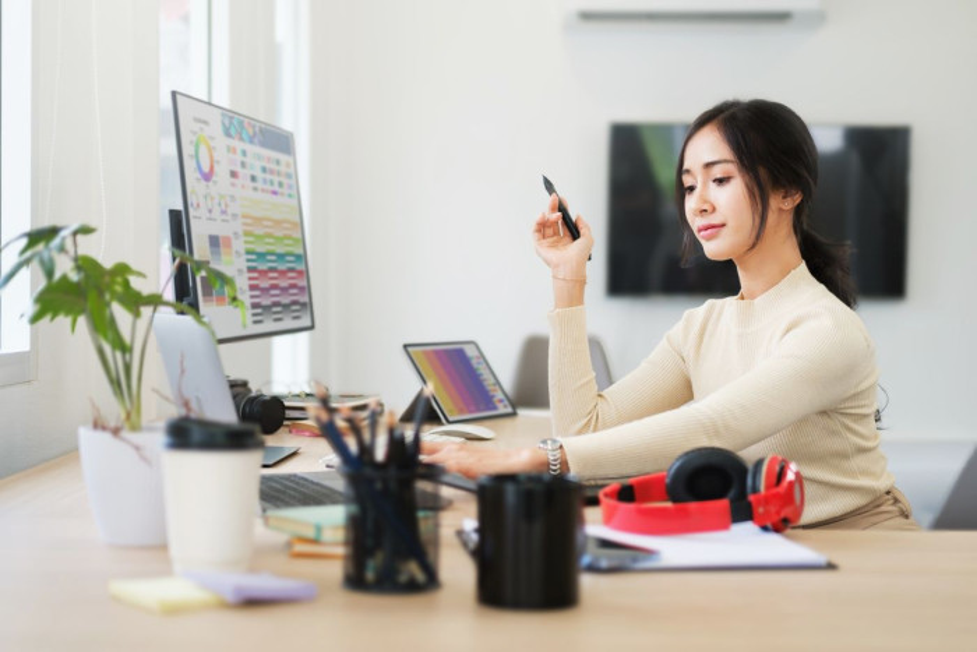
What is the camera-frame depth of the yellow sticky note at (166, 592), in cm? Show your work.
Edge pixels: (107, 586), (225, 605)
Actual span across the view ≈ 8.9 cm
Span in pixels = √((225 − 107)² + (605 − 586)²) = 120 px
Focal length ≈ 1120 px
Distance from the camera = focal length × actual span ÷ span in pixels = 1120 × 8.9 ÷ 120 = 83.1 cm
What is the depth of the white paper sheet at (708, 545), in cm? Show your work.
Edge pixels: (587, 553), (813, 549)
Actual span across the view ≈ 20.9 cm
Span in pixels = √((813 − 587)² + (553 − 549)²) = 226 px
Distance from the camera = focal length × actual span ÷ span in pixels = 1120 × 20.9 ÷ 226 = 103.6 cm
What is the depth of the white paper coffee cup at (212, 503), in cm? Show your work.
Edge pixels: (210, 419), (210, 570)
Actual span across the view ≈ 11.9 cm
Span in pixels = 570 − 419 = 151 px
Distance from the camera = focal length × actual span ÷ span in pixels = 1120 × 11.9 ÷ 151 = 88.3 cm
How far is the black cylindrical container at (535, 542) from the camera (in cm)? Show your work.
Edge pixels: (531, 473), (531, 610)
Actual span across the view ≈ 10.0 cm
Span in pixels = 610 − 473 = 137 px
Distance from the camera = focal length × actual span ÷ span in pixels = 1120 × 10.0 ÷ 137 = 81.8 cm
